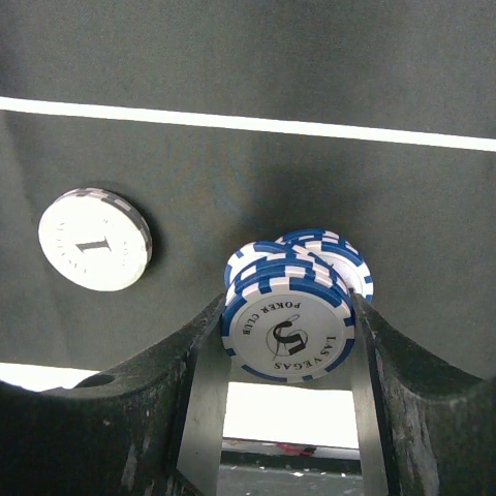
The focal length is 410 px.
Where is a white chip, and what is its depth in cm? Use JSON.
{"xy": [93, 242], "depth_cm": 14.9}
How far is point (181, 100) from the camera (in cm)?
13.4
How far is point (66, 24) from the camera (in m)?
0.123
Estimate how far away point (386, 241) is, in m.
0.157
